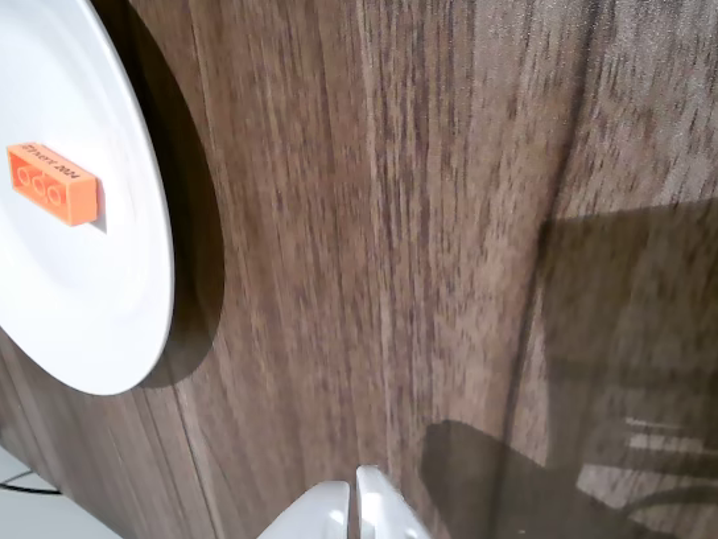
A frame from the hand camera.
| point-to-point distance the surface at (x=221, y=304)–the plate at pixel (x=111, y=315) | 5.9cm. |
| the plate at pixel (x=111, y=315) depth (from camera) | 18.2cm. |
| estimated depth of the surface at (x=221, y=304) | 16.1cm. |
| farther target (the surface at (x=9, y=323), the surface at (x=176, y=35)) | The surface at (x=9, y=323). |
